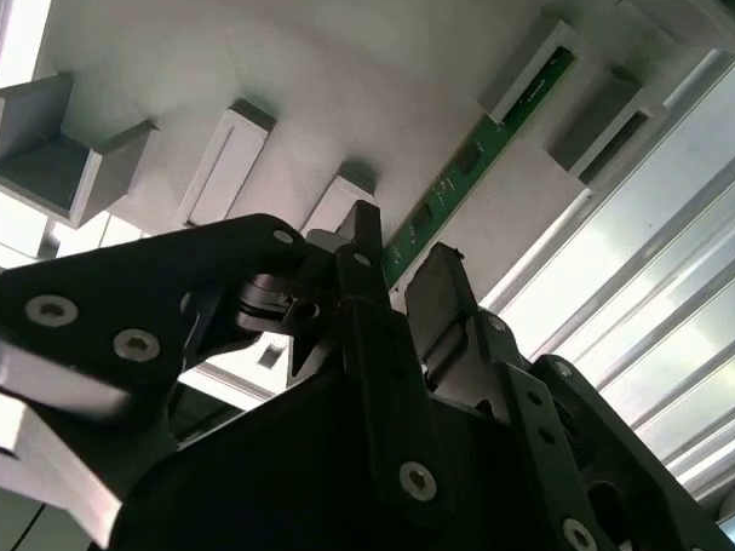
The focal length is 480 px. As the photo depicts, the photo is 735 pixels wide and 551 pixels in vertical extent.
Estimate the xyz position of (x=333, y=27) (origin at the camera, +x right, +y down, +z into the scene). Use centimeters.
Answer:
(-1.2, -8.8, 16.9)

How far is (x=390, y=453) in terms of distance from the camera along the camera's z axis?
0.067 meters

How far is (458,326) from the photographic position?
0.415 feet

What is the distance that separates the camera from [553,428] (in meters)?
0.089

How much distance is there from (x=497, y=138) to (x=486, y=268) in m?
0.068

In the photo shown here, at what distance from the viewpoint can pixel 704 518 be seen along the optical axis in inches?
3.47

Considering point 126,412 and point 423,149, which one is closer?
point 126,412

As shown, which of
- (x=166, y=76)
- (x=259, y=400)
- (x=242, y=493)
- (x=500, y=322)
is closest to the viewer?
(x=242, y=493)

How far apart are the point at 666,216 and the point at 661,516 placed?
0.164 metres

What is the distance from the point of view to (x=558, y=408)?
0.113 m

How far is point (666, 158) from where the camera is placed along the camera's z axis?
19.7 centimetres

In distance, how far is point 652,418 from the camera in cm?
27.3

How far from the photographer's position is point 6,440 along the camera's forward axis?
0.067m

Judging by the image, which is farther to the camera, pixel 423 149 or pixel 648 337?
pixel 648 337

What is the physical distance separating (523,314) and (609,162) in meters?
0.093

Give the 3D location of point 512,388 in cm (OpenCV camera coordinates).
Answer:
(2.9, 2.2, 9.5)

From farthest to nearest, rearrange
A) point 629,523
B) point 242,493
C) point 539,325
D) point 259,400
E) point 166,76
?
point 259,400 > point 539,325 > point 166,76 > point 629,523 > point 242,493

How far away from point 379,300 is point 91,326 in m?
0.060

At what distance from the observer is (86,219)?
0.574ft

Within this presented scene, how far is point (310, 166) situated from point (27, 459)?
5.83 inches

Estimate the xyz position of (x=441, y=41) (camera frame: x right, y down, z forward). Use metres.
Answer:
(0.027, -0.084, 0.171)

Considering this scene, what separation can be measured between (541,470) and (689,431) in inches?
10.40

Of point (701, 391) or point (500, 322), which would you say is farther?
point (701, 391)
